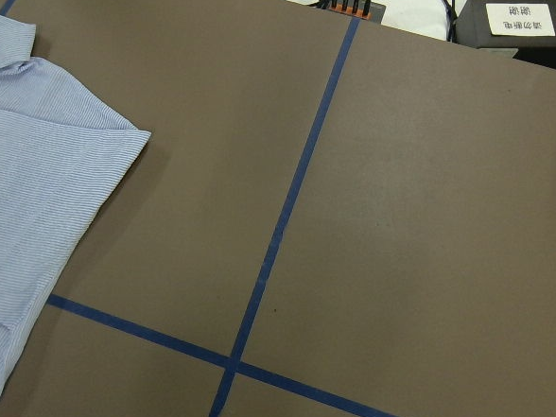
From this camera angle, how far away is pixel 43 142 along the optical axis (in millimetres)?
461

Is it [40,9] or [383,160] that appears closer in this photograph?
[383,160]

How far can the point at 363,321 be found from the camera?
0.404m

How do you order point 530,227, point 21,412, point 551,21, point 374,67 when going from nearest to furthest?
1. point 21,412
2. point 530,227
3. point 374,67
4. point 551,21

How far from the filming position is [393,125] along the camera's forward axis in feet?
1.521

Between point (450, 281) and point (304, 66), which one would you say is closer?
point (450, 281)

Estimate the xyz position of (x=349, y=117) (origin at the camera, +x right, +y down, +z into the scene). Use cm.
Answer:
(7.6, -9.7, 46.7)

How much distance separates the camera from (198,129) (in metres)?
0.464

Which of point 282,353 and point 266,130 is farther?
point 266,130

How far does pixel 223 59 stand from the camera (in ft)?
1.606

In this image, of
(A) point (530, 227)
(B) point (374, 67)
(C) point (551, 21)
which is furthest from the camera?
(C) point (551, 21)

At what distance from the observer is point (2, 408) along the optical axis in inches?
15.13

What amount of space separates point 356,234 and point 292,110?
0.150 metres

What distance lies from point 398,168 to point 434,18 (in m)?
0.308

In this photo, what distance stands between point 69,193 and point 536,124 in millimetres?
491

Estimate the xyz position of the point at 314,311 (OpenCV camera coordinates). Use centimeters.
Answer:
(3.4, 9.6, 40.7)

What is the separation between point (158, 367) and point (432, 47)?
1.446 ft

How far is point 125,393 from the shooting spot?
387mm

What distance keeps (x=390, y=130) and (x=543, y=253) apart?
0.191 meters

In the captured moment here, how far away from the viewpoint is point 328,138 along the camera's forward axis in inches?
18.09

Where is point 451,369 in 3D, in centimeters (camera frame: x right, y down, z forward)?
(15.4, 14.3, 39.0)

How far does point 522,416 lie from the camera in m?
0.378

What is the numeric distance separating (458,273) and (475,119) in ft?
0.554
